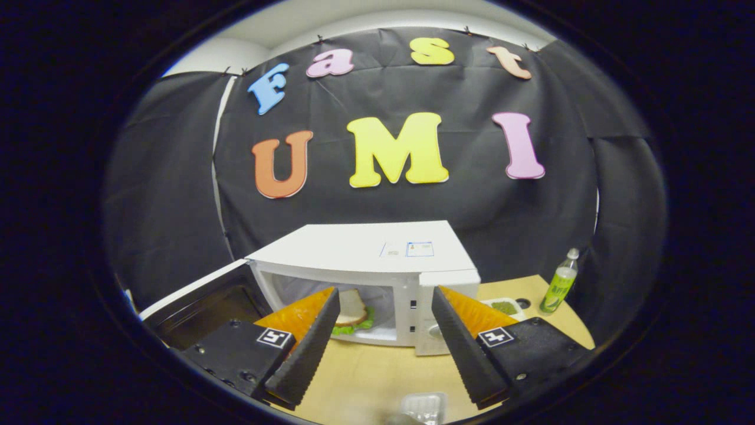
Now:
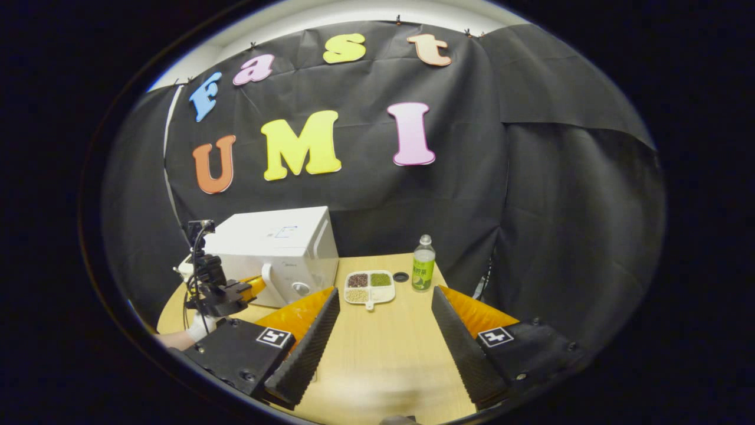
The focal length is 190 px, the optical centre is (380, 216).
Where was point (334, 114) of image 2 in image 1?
[436, 118]
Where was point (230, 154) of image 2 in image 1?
[305, 153]
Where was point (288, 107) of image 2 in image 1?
[380, 105]
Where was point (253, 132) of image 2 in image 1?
[336, 129]
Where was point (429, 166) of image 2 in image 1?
[537, 181]
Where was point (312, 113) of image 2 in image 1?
[410, 113]
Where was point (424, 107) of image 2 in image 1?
[526, 119]
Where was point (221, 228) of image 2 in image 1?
[291, 239]
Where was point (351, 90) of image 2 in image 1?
[449, 94]
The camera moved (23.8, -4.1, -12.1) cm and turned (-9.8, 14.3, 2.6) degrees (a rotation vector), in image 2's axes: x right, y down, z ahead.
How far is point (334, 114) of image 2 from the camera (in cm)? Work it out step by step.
Same point in image 1: (436, 118)
Lens distortion: too large to triangulate
Depth ≈ 66.0 cm
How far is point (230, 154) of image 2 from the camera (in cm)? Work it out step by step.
Same point in image 1: (305, 153)
Lens distortion: too large to triangulate
Depth ≈ 64.6 cm
